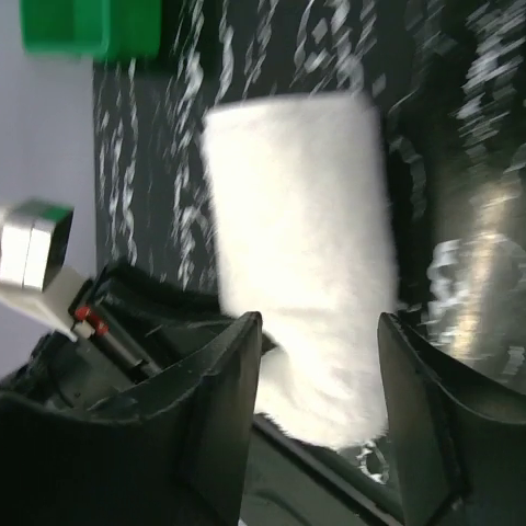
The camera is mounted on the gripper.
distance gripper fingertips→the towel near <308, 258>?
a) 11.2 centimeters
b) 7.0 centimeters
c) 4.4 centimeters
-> a)
